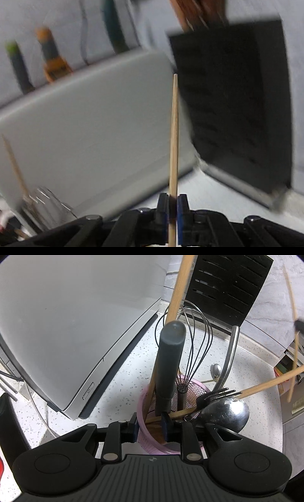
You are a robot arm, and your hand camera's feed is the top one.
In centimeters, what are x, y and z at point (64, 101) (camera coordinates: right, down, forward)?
(-13.6, -3.5, 35.1)

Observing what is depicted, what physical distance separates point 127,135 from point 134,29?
26.4cm

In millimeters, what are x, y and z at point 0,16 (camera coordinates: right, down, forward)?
(-316, -226, 381)

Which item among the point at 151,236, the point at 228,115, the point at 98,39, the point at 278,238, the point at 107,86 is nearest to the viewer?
the point at 278,238

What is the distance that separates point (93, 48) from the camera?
49.6 cm

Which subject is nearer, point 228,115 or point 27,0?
point 228,115

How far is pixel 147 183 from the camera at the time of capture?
456mm

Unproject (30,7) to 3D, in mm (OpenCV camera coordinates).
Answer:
(-259, -246, 407)

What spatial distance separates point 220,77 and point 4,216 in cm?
66.8

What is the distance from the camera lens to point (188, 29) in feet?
0.98

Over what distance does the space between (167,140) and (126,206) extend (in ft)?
0.49

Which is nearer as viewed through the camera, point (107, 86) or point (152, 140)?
point (107, 86)

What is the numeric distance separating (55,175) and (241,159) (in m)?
0.29

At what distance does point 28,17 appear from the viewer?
0.41m

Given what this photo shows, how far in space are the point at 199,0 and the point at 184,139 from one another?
0.28m

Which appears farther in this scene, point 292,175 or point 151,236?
point 292,175

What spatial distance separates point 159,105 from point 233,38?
22.3 cm

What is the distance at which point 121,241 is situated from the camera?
69mm

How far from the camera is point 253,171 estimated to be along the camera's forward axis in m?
0.29

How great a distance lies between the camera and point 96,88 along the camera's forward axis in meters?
0.37

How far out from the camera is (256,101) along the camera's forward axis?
0.24m

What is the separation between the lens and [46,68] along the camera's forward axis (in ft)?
1.19

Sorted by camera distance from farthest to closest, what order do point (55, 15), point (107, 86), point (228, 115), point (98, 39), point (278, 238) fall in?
point (98, 39)
point (55, 15)
point (107, 86)
point (228, 115)
point (278, 238)
